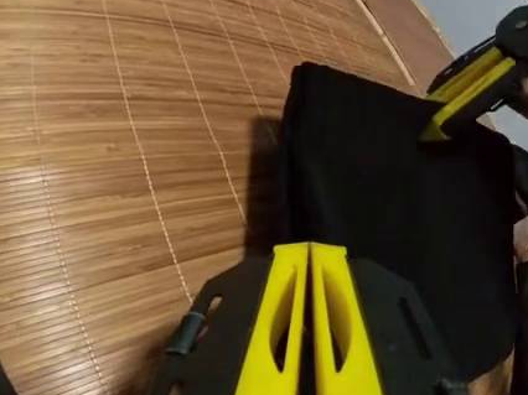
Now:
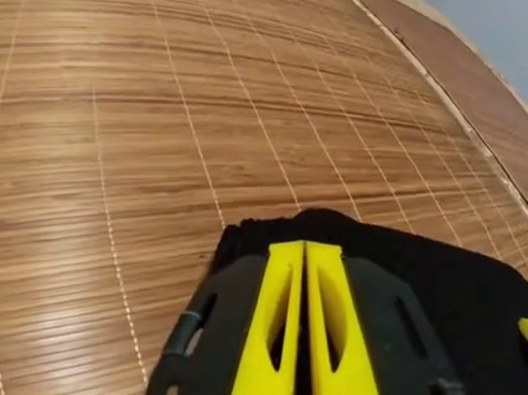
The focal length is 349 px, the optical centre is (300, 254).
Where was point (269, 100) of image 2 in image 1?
[277, 43]
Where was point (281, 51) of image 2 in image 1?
[280, 6]
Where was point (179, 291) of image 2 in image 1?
[243, 150]
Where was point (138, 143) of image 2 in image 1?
[205, 60]
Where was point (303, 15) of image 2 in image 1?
out of view
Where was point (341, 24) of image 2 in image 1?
out of view
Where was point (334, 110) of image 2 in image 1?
[317, 56]
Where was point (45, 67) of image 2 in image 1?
out of view
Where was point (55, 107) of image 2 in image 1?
[145, 26]
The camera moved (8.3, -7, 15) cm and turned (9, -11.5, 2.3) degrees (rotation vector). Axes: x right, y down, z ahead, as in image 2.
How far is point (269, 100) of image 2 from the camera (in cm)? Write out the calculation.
Match in image 1: (277, 43)
Lens distortion: too large to triangulate
Depth ≈ 33.8 cm
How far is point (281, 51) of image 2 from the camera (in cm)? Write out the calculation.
Match in image 1: (280, 6)
Lens distortion: too large to triangulate
Depth ≈ 40.8 cm
